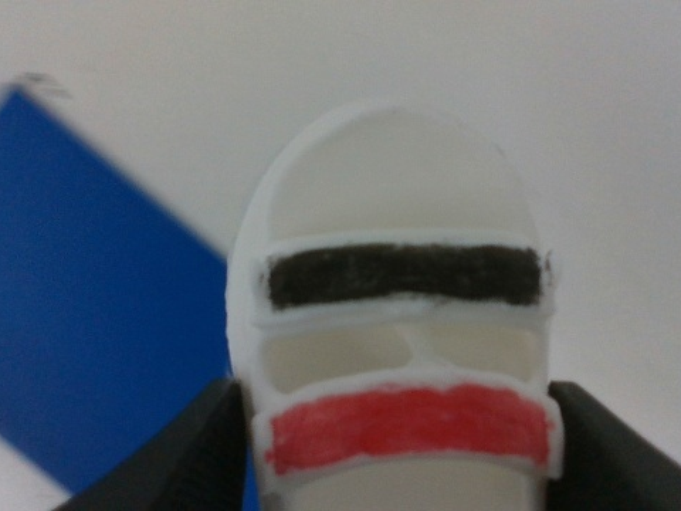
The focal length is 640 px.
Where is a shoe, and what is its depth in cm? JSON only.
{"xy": [396, 354], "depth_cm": 9.3}
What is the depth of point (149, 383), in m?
0.222
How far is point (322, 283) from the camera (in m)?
0.094
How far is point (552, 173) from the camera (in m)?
0.215
